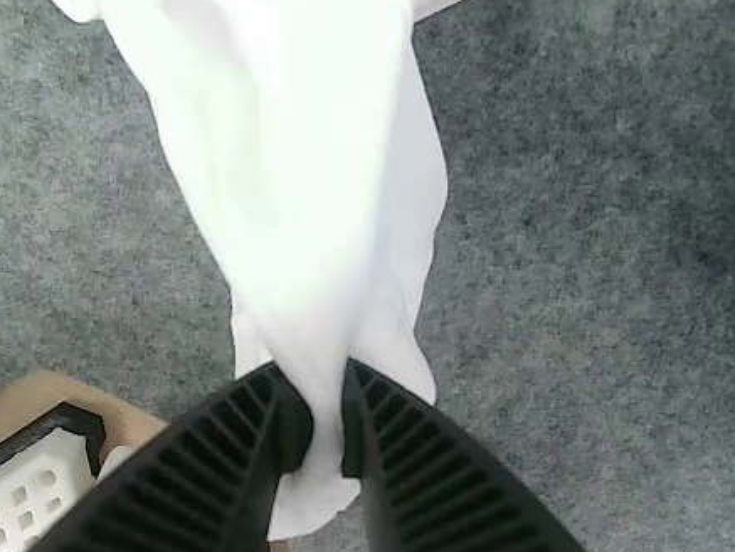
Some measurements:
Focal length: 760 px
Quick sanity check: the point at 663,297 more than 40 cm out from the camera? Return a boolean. False
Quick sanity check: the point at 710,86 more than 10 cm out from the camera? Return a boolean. True
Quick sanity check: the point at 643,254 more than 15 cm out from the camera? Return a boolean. True
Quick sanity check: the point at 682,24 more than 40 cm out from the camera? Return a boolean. False
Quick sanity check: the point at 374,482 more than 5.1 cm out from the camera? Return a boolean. True
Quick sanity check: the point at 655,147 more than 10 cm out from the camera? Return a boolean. True
